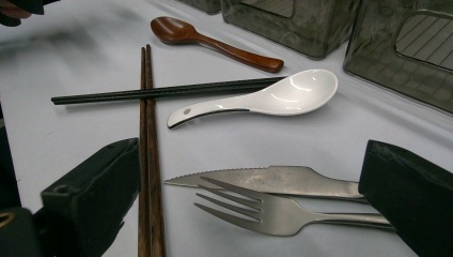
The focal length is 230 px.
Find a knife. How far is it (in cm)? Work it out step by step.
Position in the image: (267, 179)
Edge pixels: (263, 192), (265, 168)
Size in pixels = √((265 - 263)² + (192 - 168)²) = 24 px
Actual size ≈ 1.6 cm
Depth = focal length · actual size / size in pixels = 230 · 1.6 / 24 = 15.3 cm
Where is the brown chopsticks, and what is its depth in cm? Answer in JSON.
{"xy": [149, 161], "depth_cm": 16.7}
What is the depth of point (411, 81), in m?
0.17
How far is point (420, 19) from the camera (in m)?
0.15
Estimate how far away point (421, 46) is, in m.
0.16
